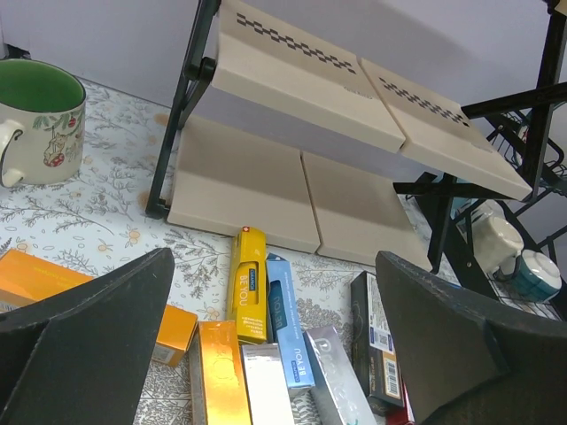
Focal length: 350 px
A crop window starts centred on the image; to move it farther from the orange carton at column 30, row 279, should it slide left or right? Right
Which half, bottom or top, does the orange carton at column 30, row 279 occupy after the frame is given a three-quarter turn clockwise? Bottom
